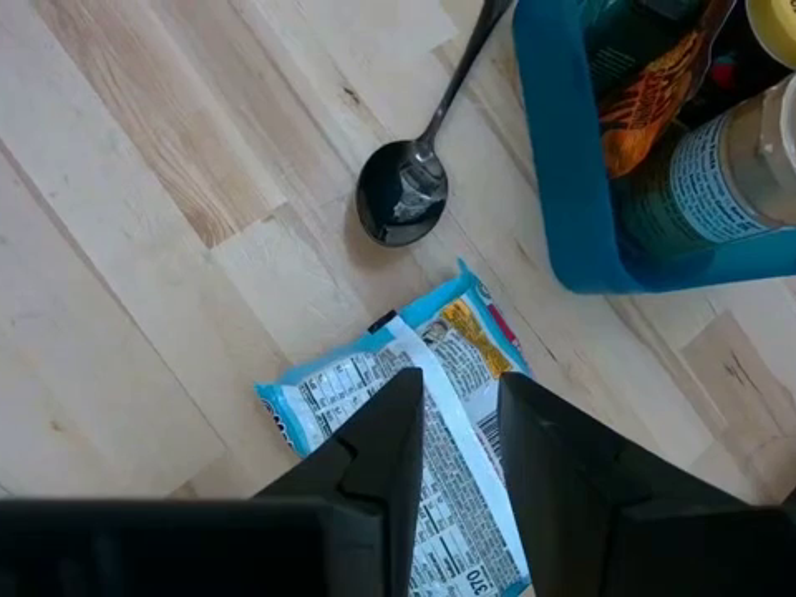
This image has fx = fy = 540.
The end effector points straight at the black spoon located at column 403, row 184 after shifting 1cm to the left and 2cm up.
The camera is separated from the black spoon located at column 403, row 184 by 25cm.
